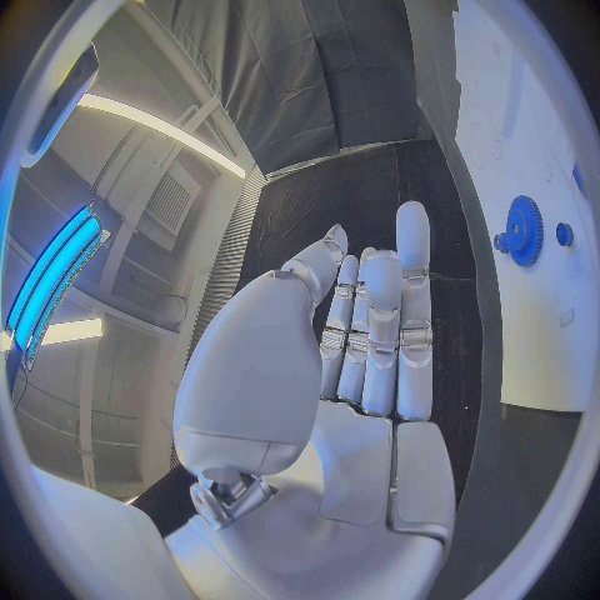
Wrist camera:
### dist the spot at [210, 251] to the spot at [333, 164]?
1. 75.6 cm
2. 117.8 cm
2

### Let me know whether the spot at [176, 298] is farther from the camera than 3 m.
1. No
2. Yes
1

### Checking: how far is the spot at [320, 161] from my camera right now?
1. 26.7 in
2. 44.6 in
2

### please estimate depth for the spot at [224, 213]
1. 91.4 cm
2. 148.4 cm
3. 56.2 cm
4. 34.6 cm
2

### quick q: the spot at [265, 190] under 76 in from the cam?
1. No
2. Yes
2

